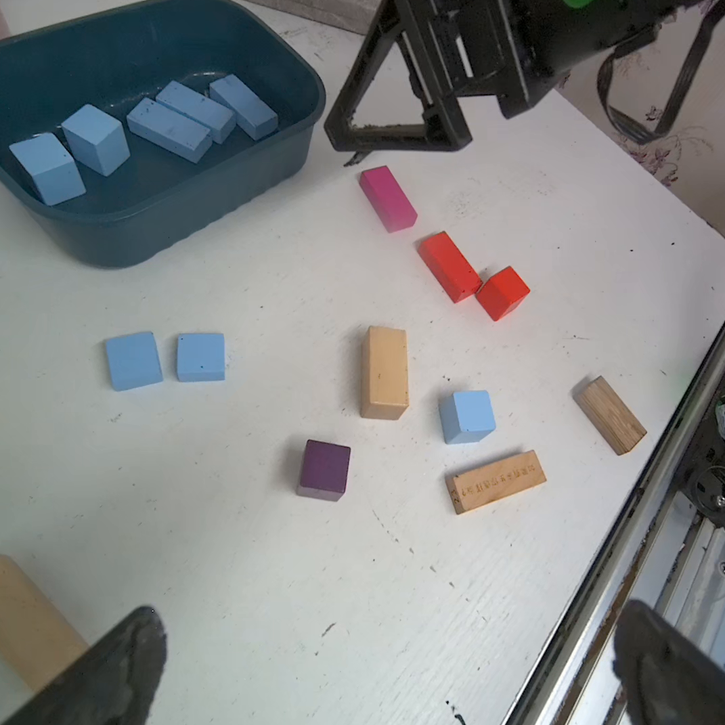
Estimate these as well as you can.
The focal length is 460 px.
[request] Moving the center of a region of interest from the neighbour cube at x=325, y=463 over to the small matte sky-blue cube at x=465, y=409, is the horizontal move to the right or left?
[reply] right
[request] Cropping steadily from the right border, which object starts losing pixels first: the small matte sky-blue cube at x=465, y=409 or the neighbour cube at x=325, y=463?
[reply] the small matte sky-blue cube
